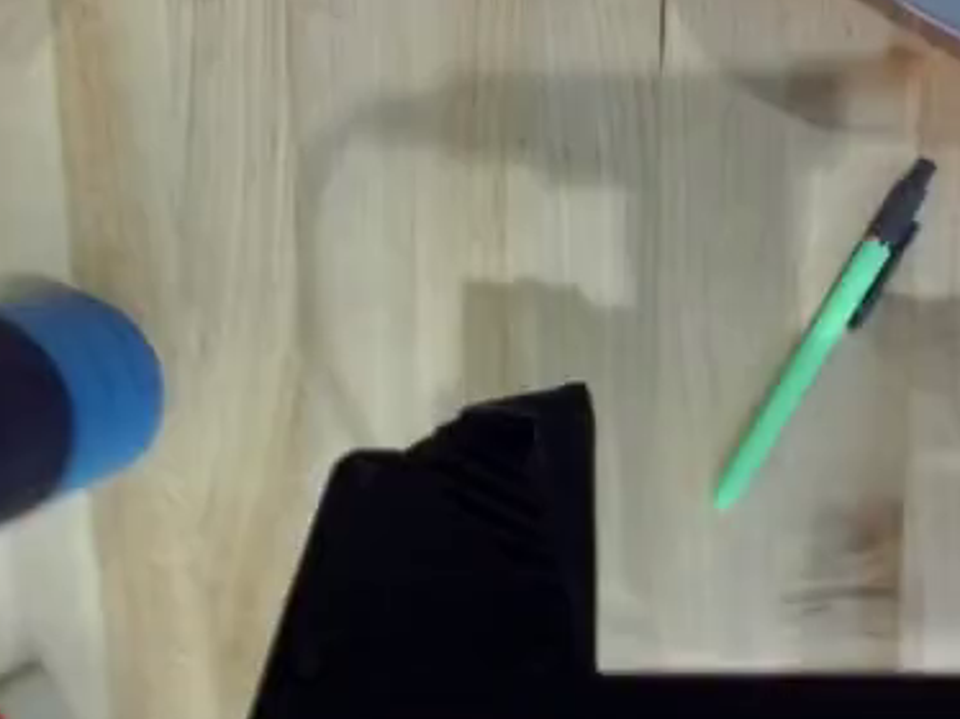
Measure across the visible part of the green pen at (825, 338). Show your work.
True span ~ 14.4 cm
Endpoints: (723, 508), (932, 163)
Span in the image = sqrt((932 - 723)**2 + (508 - 163)**2) = 403 px
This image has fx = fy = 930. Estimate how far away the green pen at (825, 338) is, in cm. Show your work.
Distance from the camera = focal length * true span / span in the image = 930 * 14.4 / 403 = 33.2 cm
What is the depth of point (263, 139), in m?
0.351
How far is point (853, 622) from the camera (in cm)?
35.7
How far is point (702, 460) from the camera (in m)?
0.354
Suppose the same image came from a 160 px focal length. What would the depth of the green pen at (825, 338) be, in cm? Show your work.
Distance from the camera = focal length * true span / span in the image = 160 * 14.4 / 403 = 5.7 cm
